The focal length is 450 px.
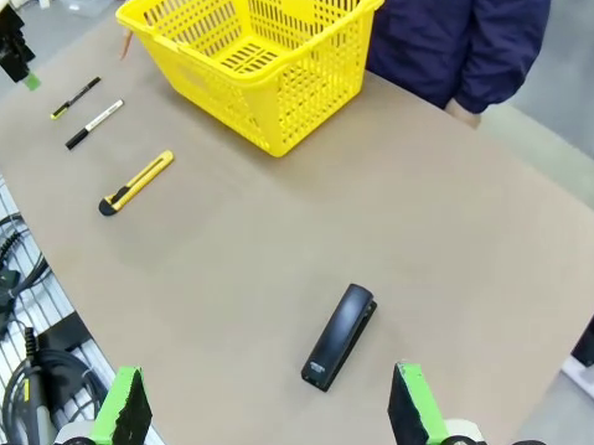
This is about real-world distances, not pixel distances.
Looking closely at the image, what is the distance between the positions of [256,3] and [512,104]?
5.159ft

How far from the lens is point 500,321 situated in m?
0.485

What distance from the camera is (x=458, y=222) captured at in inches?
22.10

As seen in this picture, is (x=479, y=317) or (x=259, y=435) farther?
(x=479, y=317)

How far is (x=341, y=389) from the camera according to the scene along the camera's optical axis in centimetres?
47.2

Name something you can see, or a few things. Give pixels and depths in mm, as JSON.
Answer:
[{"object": "stapler", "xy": [339, 336], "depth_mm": 461}]

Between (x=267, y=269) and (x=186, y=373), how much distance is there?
0.164 meters

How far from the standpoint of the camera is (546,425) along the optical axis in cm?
116.9

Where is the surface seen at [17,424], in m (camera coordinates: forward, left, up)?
(0.620, 0.481, -0.352)

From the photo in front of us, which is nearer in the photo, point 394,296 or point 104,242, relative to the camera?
point 394,296

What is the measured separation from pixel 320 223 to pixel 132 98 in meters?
0.464

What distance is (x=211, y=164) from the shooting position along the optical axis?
670 millimetres

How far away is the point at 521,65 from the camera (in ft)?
2.117

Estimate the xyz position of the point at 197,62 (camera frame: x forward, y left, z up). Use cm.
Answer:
(52.7, 12.1, 20.0)

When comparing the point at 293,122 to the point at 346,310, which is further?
the point at 293,122

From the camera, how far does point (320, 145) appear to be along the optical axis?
2.163 ft

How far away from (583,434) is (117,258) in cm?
143.9

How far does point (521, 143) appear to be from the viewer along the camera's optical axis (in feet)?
5.744
